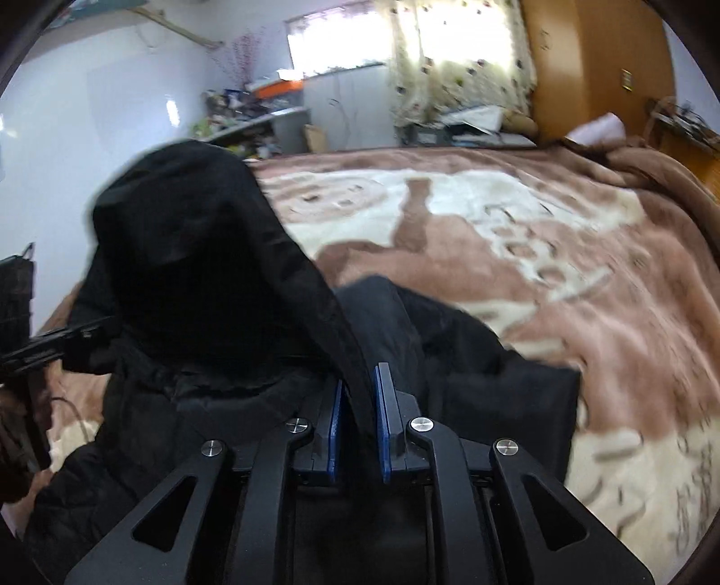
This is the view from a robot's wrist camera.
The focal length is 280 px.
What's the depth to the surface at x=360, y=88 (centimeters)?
That's 139.4 centimeters.
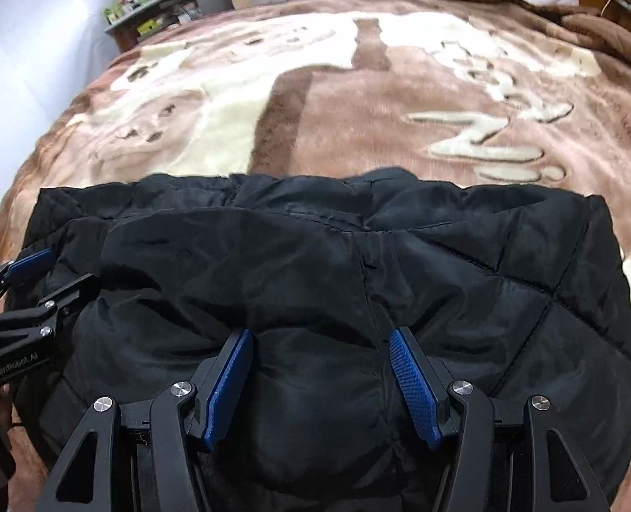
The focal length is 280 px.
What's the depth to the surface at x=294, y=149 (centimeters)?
That's 30.2 centimeters.
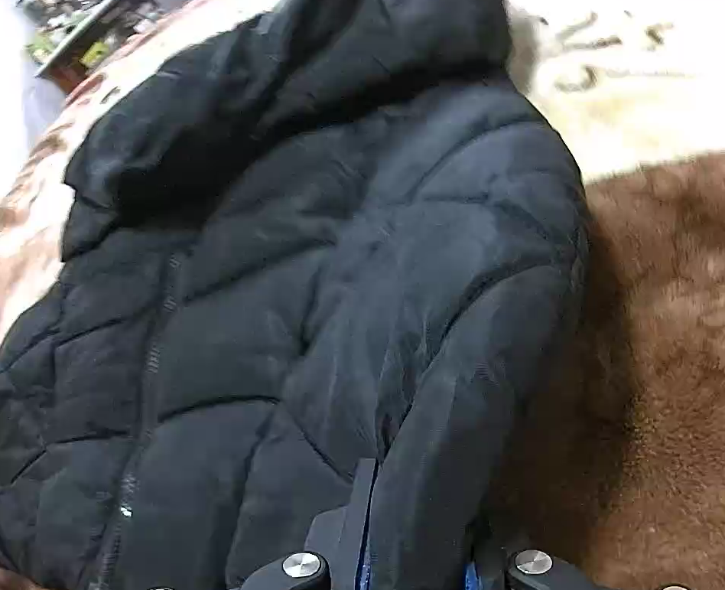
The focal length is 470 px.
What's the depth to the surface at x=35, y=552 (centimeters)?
That's 22.7 centimeters.
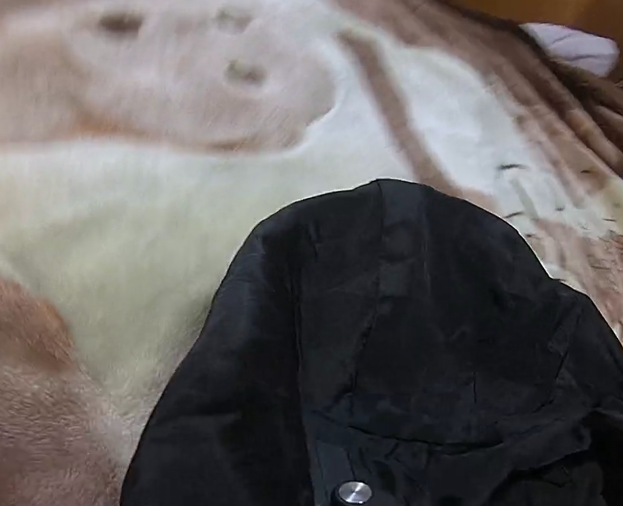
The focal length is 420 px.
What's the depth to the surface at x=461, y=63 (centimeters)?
That's 58.0 centimeters.
